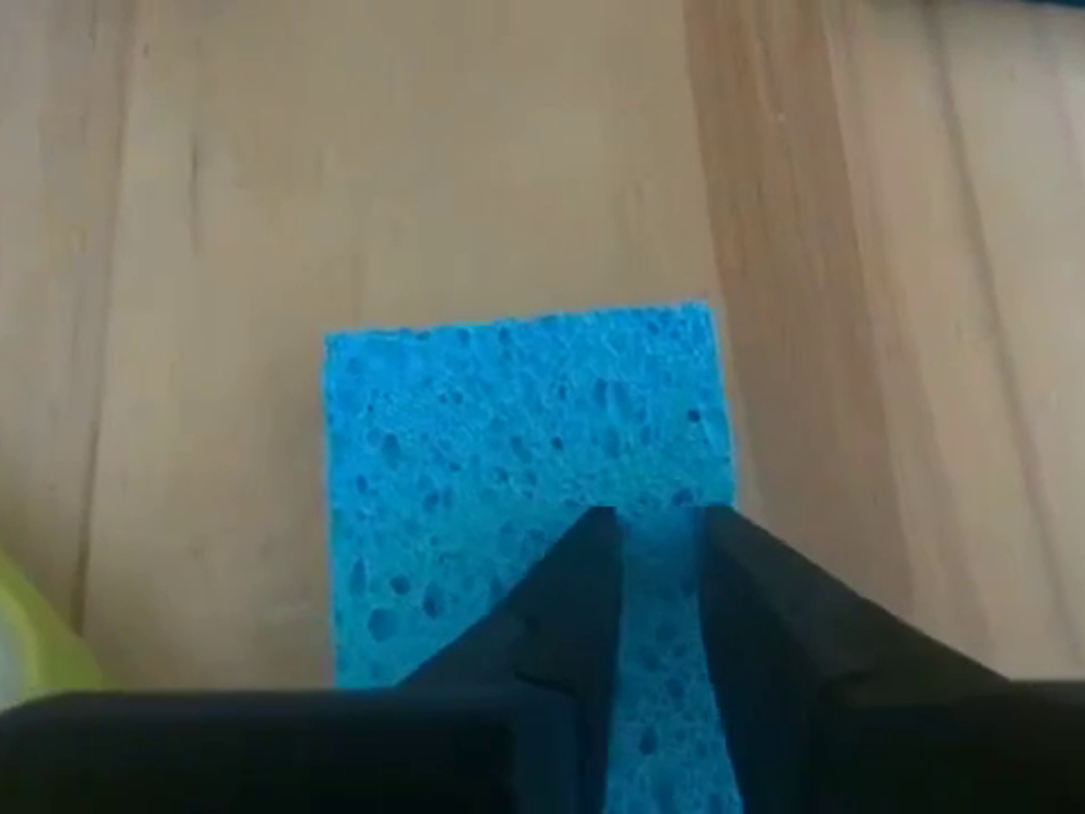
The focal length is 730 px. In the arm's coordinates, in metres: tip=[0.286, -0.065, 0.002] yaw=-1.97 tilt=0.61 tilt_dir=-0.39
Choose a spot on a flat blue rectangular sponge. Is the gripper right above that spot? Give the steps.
Flat blue rectangular sponge: at (532, 489)
Spot straight below the gripper: (663, 535)
Error right in the image: about -0.019 m
Error up in the image: about 0.006 m
Image right, in the arm's axes = (cos(yaw), sin(yaw)) = (cos(-1.97), sin(-1.97)) = (-0.389, -0.921)
Image up, in the arm's axes = (-sin(yaw), cos(yaw)) = (0.921, -0.389)
Move = error right * image right + error up * image up = -0.019 * (-0.389, -0.921) + 0.006 * (0.921, -0.389) = (0.013, 0.015) m
Goal = tip + move = (0.286, -0.065) + (0.013, 0.015) = (0.299, -0.050) m
Length of the move = sqrt(0.013^2 + 0.015^2) = 0.01985 m
Lined up (within 0.02 m)? 0.01985 < 0.02, so yes
